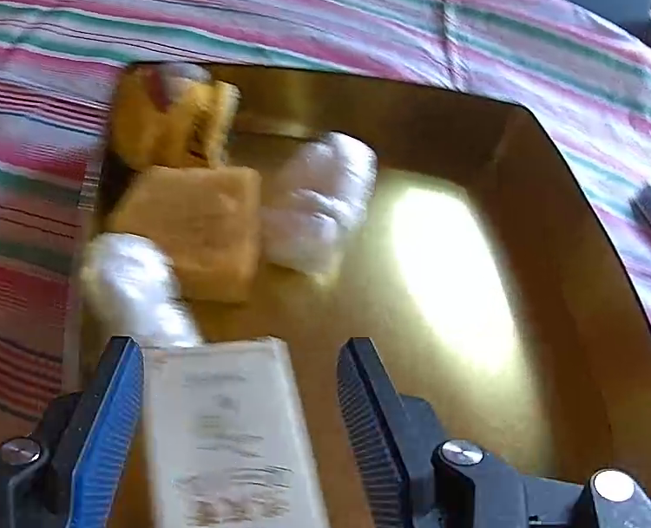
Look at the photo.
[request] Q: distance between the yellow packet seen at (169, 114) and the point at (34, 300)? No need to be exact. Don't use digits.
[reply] twelve centimetres
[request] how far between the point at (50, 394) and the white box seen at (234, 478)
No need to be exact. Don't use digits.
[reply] ten centimetres
